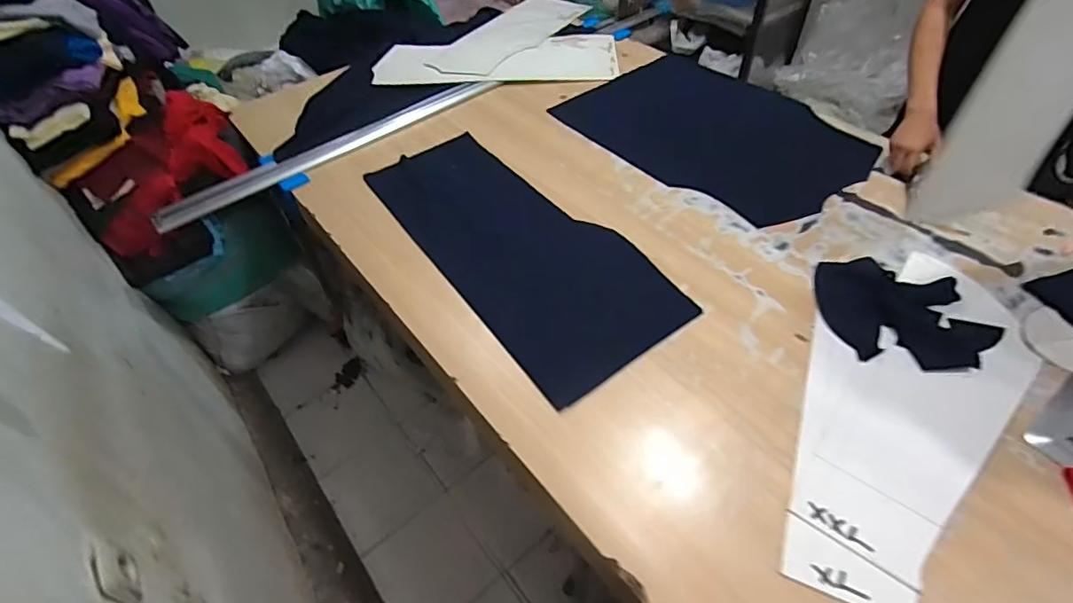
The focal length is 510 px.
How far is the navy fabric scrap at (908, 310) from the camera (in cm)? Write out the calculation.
Endpoints: (815, 302), (1004, 331)
True span: about 34.5 cm
Apparent span = sqrt((1004 - 815)^2 + (331 - 302)^2) = 191 px
Depth = focal length * true span / apparent span = 510 * 34.5 / 191 = 92.1 cm
